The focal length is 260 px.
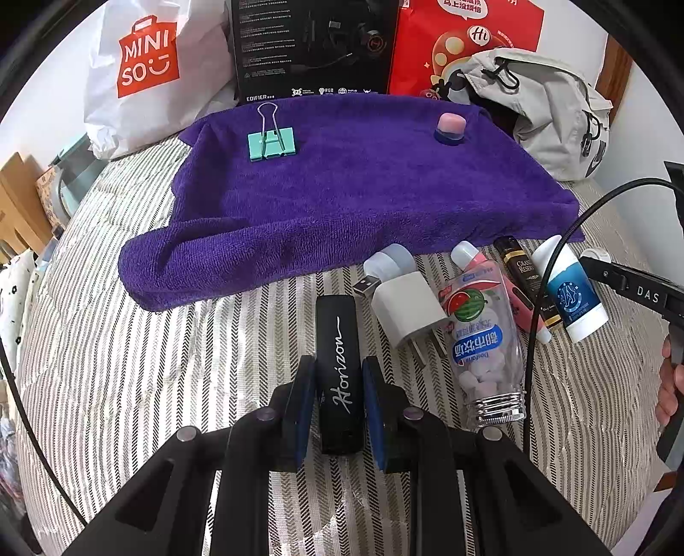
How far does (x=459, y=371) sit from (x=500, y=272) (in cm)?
5.4

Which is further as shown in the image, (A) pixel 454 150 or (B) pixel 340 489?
(A) pixel 454 150

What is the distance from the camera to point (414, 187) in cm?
19.4

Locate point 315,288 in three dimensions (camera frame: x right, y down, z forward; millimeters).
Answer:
(-13, -5, 149)

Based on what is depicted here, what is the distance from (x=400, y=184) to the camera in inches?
7.66

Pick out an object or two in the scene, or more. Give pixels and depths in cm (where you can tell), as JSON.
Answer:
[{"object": "pink-topped blue cap", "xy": [449, 128], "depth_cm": 22.3}, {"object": "black cable", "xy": [551, 265]}, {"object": "black Edifier box", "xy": [311, 46]}, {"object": "purple towel", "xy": [342, 192], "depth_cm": 18.6}, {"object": "teal binder clip", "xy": [271, 143], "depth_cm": 20.2}, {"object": "clear candy bottle", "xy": [485, 337]}]

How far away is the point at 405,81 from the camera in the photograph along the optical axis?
0.26 meters

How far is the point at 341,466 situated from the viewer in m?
0.10

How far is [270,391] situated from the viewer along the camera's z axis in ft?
0.39

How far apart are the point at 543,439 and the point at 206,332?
21.0 centimetres

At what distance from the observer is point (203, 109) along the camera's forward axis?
9.74 inches

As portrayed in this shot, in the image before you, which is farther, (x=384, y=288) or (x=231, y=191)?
(x=231, y=191)

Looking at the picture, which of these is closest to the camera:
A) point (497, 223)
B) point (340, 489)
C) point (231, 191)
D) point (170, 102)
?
point (340, 489)

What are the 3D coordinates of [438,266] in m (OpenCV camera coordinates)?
(0.065, -0.020, 0.160)

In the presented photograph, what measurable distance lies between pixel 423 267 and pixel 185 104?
0.34 m

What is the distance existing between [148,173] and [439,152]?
0.33 m

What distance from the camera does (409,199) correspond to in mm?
186

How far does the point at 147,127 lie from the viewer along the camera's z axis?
0.22 meters
